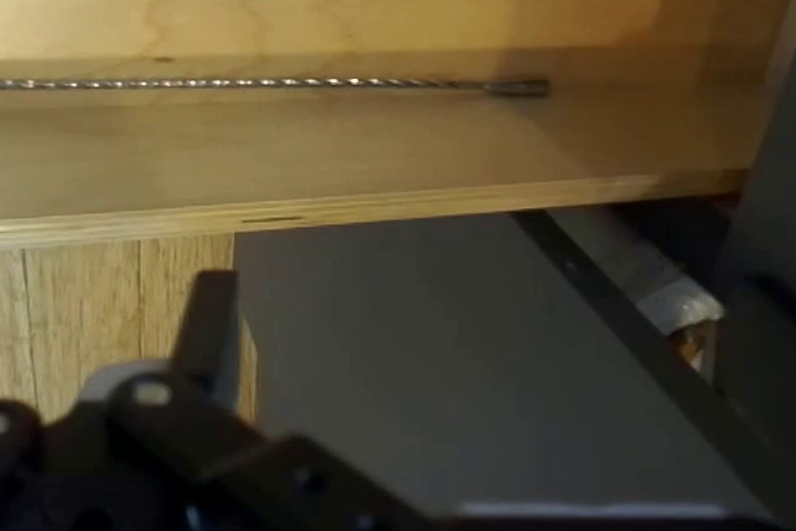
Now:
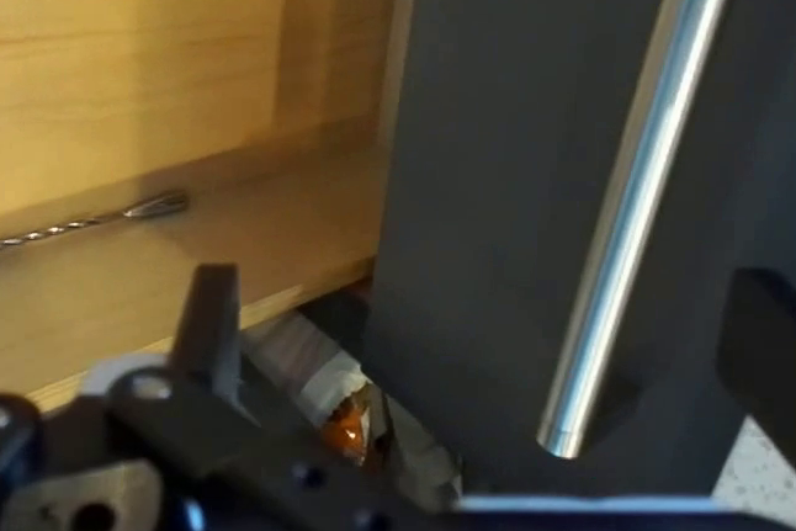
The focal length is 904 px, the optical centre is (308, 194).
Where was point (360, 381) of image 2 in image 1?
[701, 310]
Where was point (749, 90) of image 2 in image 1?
out of view
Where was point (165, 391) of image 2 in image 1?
on the gripper
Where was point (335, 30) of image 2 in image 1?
out of view
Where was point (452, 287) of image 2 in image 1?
out of view
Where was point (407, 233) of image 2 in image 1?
out of view
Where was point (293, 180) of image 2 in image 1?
[664, 95]
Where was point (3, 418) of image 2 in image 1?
on the gripper
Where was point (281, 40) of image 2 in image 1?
out of view
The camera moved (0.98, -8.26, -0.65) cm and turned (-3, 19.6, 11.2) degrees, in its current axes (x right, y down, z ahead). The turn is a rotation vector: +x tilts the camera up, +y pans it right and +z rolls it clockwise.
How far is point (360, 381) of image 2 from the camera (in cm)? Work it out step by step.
Same point in image 1: (701, 310)
Lens distortion: small
With the camera's turn undone = (701, 310) rotated by (3, -19.6, -11.2) degrees = (379, 211)
Disparity in y = 211 − 381 = -170 px
Pixels from centre = 211 − 194 = 17 px
Depth = (focal length × move down − pixels from centre × move ahead) / disparity = (904 × (-8.26) − 17 × (-0.65)) / (-170) = (-7467.04 − (-11.05)) / (-170) = -7455.99 / (-170) = 43.9 cm
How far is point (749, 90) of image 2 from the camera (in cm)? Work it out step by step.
Same point in image 1: out of view, so can't triangulate
Depth by eye ≈ 22.5 cm
